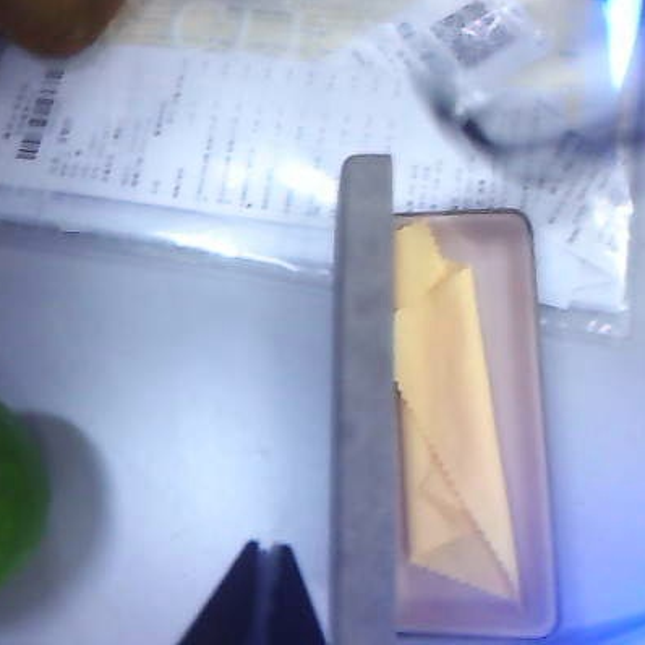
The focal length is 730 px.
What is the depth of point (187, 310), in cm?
31.9
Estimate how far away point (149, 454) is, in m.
0.300
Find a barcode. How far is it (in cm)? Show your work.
Location: (42, 102)
Endpoints: (25, 158), (54, 69)
Apparent size = √((54 − 25)² + (158 − 69)²) = 94 px
Actual size ≈ 4.7 cm
Distance = focal length × actual size / apparent size = 730 × 4.7 / 94 = 36.5 cm
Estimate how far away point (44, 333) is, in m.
0.323
